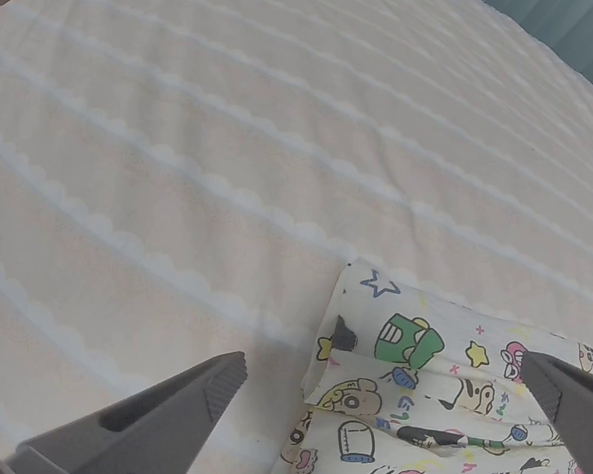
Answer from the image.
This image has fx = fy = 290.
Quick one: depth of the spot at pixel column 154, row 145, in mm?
248
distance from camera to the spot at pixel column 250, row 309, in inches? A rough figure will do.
8
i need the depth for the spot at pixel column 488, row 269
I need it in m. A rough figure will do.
0.25
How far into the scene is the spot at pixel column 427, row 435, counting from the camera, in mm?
165
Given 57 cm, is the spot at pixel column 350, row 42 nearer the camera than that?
Yes.
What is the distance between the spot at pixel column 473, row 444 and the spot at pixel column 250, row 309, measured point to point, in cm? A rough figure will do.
19
